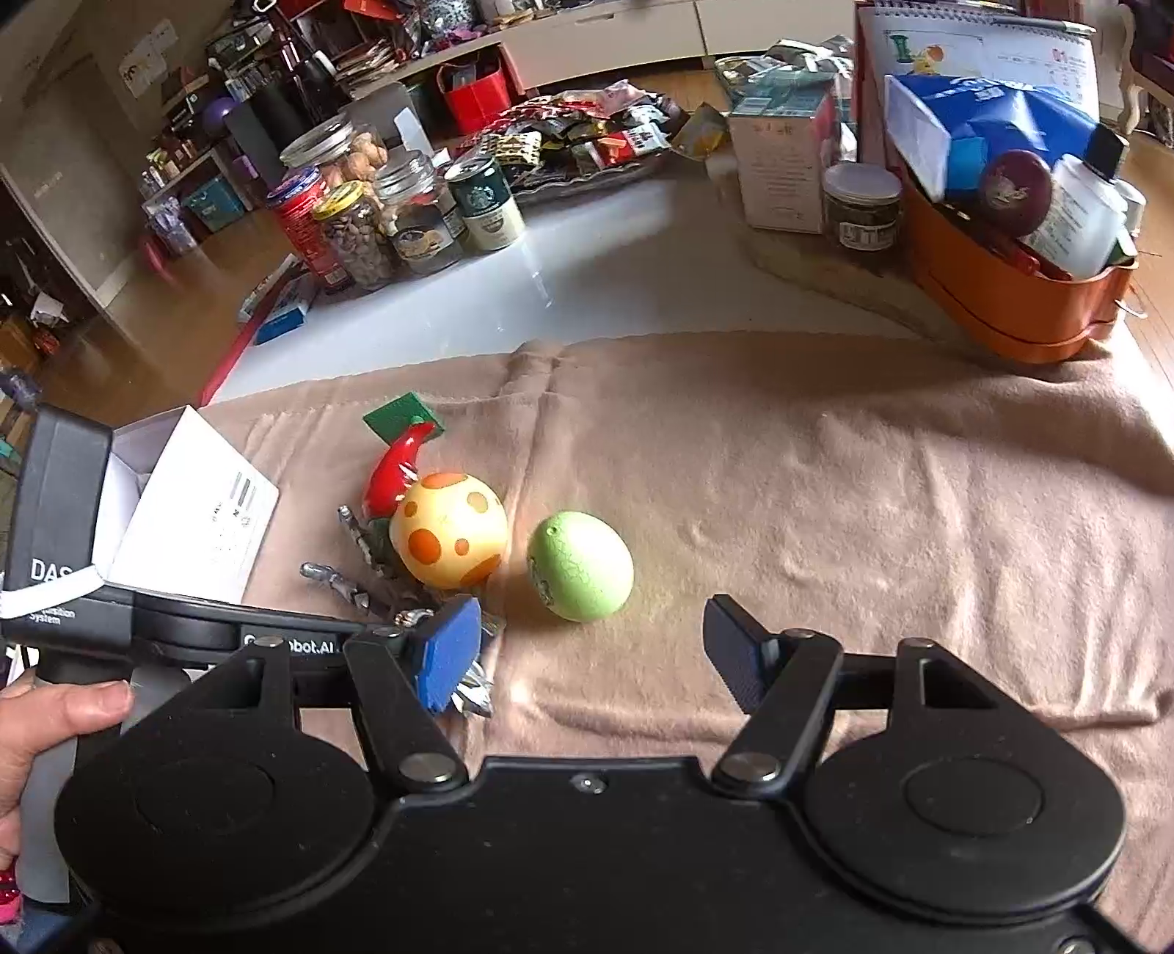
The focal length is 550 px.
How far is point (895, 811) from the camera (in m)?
0.044
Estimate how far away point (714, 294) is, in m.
0.396
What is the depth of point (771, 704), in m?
0.070
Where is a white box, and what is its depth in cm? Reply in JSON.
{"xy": [185, 511], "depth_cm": 30.5}
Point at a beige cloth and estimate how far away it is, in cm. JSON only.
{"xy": [870, 492], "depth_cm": 26.9}
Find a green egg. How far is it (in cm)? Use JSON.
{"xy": [580, 564], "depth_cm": 23.5}
